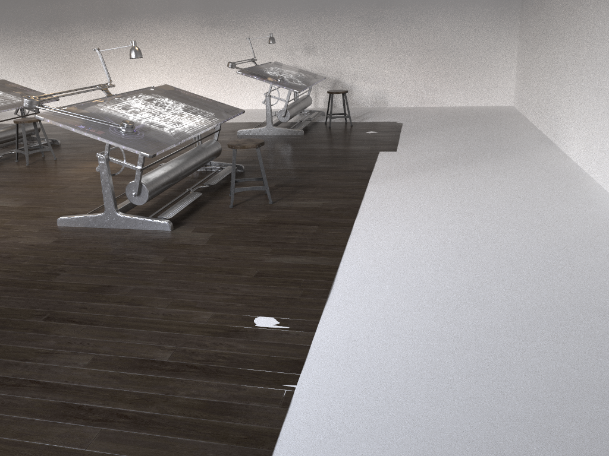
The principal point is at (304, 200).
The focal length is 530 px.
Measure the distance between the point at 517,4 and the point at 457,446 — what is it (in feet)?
27.9

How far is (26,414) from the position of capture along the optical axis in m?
2.08

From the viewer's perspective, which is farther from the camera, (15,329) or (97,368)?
(15,329)

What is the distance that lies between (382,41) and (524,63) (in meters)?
2.39

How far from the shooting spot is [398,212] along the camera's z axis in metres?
4.16

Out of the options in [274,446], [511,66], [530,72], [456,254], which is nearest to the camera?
[274,446]

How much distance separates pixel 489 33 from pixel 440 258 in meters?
6.80

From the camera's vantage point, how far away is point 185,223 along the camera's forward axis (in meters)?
4.12

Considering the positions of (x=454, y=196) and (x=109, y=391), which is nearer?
(x=109, y=391)

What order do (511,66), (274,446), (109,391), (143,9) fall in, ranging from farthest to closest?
(143,9) > (511,66) > (109,391) > (274,446)

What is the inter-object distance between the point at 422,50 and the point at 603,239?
6.39 metres

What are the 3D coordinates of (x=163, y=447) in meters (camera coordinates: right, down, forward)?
(-0.51, 0.89, 1.88)

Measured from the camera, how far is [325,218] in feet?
13.5

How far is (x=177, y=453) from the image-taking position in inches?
73.0

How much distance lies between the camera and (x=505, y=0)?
28.5 feet

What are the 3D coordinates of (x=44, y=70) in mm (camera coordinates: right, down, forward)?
(-5361, -2686, 10852)

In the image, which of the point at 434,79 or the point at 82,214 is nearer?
the point at 82,214

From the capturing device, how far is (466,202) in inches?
170

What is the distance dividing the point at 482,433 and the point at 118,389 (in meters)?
1.46

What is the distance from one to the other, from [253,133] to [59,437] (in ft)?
19.3

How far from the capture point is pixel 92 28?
10345mm

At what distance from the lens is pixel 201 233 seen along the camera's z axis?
12.8 feet

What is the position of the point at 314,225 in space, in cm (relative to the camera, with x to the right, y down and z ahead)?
(8, 19, 396)
